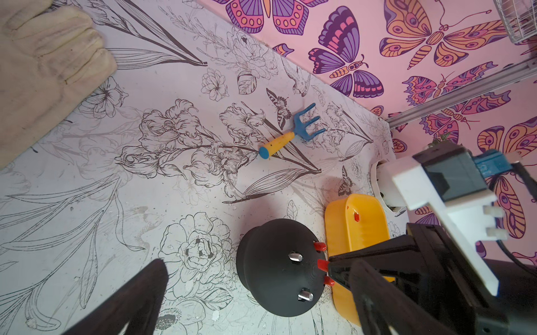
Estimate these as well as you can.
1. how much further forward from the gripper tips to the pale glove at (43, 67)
18.5 centimeters
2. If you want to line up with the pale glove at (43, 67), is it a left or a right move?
left
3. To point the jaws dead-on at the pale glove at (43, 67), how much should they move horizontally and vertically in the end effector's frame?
25.5 centimeters to the left and 8.5 centimeters up
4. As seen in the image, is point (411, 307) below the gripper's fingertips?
yes
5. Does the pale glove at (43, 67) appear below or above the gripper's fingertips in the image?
above
